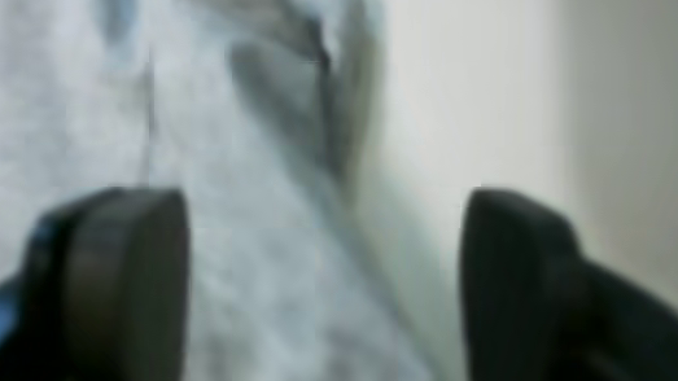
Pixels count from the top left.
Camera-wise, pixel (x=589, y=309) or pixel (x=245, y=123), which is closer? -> pixel (x=589, y=309)
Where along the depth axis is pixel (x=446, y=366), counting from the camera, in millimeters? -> ~195 mm
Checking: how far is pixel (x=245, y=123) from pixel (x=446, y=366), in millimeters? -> ~97 mm
